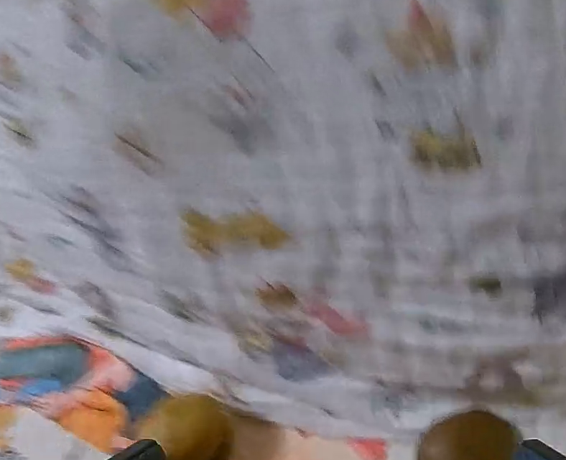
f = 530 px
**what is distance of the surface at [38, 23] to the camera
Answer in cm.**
Approx. 33.6 cm

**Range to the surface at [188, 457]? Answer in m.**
Approx. 0.323 m

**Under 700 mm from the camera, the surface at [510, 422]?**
Yes

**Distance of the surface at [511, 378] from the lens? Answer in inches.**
Approx. 11.4 in

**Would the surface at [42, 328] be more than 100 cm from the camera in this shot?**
No

